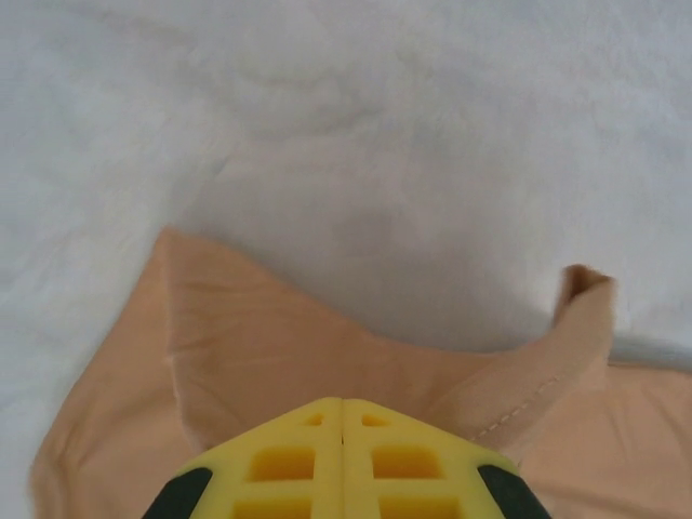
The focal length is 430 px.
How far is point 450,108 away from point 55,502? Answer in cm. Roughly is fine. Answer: As the crow flies, point 450,108 to point 55,502 is 28 cm.
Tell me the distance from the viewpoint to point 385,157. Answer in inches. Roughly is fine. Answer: Looking through the camera, point 385,157 is about 8 in away.
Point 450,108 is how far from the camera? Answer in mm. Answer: In this image, the depth of point 450,108 is roughly 201 mm.
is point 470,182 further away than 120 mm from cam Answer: Yep
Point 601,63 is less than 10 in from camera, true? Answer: Yep
